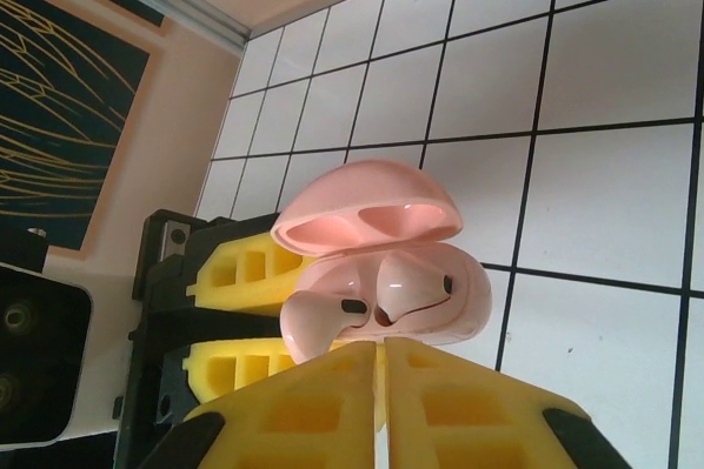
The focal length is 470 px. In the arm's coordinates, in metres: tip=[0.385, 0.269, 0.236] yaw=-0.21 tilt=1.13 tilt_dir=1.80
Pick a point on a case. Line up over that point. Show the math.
Case: pixel (464, 293)
Where the gripper would land: (666, 406)
Gap right in the image ≈ 0.009 m, ignoring height (the point only appears left of the landing spot because of the viewpoint)
Gap up in the image ≈ 0.017 m
Image right, in the arm's axes = (cos(yaw), sin(yaw)) = (cos(-0.21), sin(-0.21)) = (0.978, -0.208)
Image up, in the arm's axes = (-sin(yaw), cos(yaw)) = (0.208, 0.978)
Move = gap right × image right + gap up × image up = 0.009 × (0.978, -0.208) + 0.017 × (0.208, 0.978) = (0.012, 0.015) m
Goal = tip + move = (0.385, 0.269) + (0.012, 0.015) = (0.397, 0.284) m
Length of the move = √(0.012² + 0.015²) = 0.019 m
Lined up before the move (within 0.02 m)? 0.019 < 0.02, so yes
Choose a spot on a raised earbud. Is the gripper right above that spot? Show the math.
Raised earbud: pixel (323, 319)
Where the gripper would land: (666, 406)
Gap right in the image ≈ -0.015 m
Gap up in the image ≈ 0.011 m
Image right, in the arm's axes = (cos(yaw), sin(yaw)) = (cos(-0.21), sin(-0.21)) = (0.978, -0.208)
Image up, in the arm's axes = (-sin(yaw), cos(yaw)) = (0.208, 0.978)
Move = gap right × image right + gap up × image up = -0.015 × (0.978, -0.208) + 0.011 × (0.208, 0.978) = (-0.012, 0.014) m
Goal = tip + move = (0.385, 0.269) + (-0.012, 0.014) = (0.373, 0.283) m
Length of the move = √((-0.012)² + 0.014²) = 0.018 m
Lined up (within 0.02 m)? 0.018 < 0.02, so yes
